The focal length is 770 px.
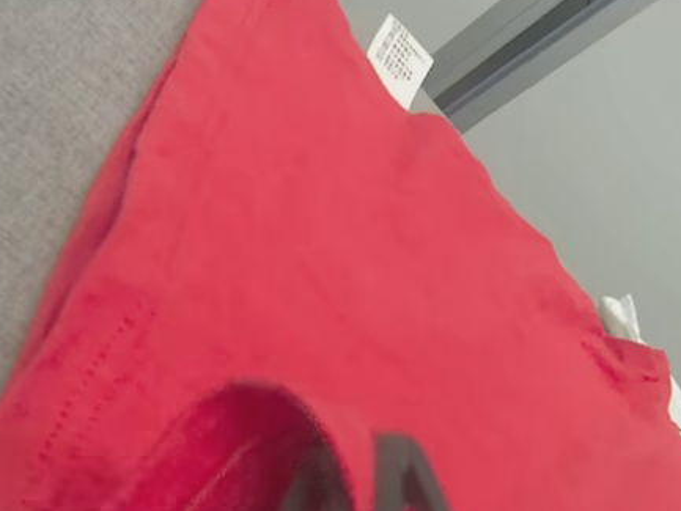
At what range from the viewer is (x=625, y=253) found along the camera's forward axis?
0.728 metres

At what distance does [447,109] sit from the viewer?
69.3 cm

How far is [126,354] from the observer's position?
0.144 metres

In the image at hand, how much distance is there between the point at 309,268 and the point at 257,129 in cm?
4.2

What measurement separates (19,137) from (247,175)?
2.29 inches

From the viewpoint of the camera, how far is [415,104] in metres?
0.321

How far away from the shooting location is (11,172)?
0.154m

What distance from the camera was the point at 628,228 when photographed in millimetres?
713

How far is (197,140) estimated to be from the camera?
0.193 metres

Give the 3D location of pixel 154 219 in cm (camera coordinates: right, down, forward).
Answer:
(-3.8, -0.7, 16.6)

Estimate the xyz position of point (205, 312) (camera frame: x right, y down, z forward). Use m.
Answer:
(-0.028, 0.012, 0.165)

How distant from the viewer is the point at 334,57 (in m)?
0.272

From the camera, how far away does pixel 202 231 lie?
0.179 meters

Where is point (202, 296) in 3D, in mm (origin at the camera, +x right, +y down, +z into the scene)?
(-29, 9, 168)

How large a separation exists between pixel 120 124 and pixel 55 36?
0.90 inches
